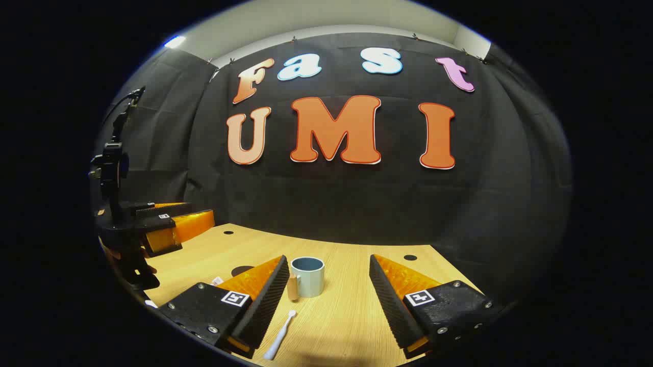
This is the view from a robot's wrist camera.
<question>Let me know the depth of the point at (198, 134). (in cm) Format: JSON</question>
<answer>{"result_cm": 57.2}</answer>
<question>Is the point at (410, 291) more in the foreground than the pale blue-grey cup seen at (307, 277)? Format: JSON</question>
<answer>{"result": true}</answer>
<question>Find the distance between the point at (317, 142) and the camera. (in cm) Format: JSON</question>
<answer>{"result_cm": 60.6}</answer>
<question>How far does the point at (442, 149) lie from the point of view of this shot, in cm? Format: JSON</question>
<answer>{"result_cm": 50.3}</answer>
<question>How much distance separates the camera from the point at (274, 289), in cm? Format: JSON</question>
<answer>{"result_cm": 9.4}</answer>
